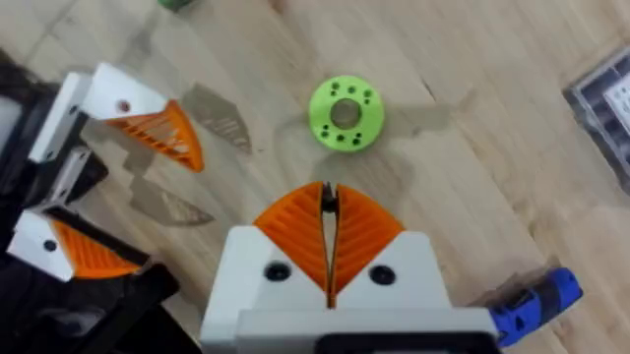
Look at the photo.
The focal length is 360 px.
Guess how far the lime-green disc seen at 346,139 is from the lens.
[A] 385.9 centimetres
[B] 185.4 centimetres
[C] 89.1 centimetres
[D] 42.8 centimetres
[D]
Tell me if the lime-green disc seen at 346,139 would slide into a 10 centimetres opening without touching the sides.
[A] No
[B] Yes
[B]
